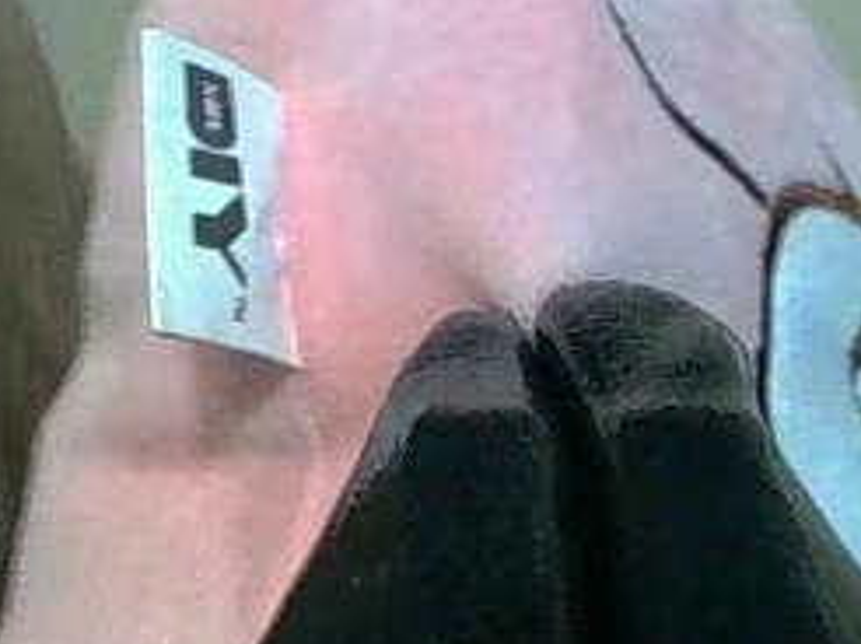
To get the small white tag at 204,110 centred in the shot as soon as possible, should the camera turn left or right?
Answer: left
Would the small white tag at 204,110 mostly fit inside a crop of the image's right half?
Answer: no
